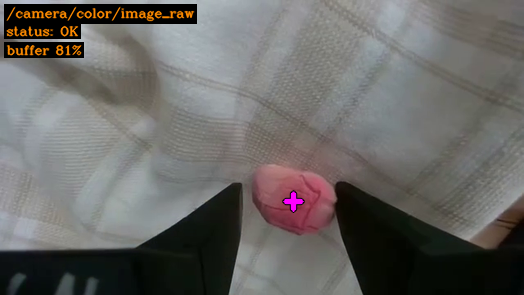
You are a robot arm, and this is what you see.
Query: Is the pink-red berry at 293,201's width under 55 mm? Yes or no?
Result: yes
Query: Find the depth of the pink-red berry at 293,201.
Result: 93 mm
